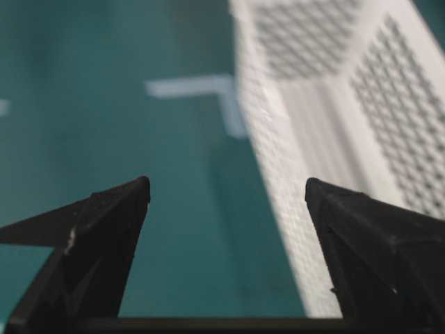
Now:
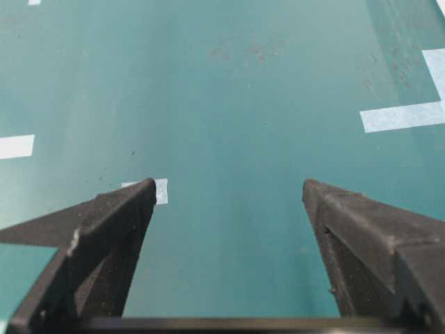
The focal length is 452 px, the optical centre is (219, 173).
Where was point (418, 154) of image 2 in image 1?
out of view
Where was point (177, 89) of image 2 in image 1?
out of view
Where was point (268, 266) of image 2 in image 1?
out of view
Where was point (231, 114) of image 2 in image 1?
out of view
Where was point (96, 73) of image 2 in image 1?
out of view
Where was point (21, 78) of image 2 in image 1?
out of view
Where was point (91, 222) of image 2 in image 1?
on the gripper
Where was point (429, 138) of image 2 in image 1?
out of view
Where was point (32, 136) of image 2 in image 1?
out of view
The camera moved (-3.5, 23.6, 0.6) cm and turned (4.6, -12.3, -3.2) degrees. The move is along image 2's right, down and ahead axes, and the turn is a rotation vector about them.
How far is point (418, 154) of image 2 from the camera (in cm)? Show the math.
Match in image 1: out of view, so can't triangulate
Depth by eye ≈ 28.2 cm
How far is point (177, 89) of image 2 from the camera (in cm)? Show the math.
Match in image 1: out of view, so can't triangulate
Depth by eye ≈ 32.7 cm
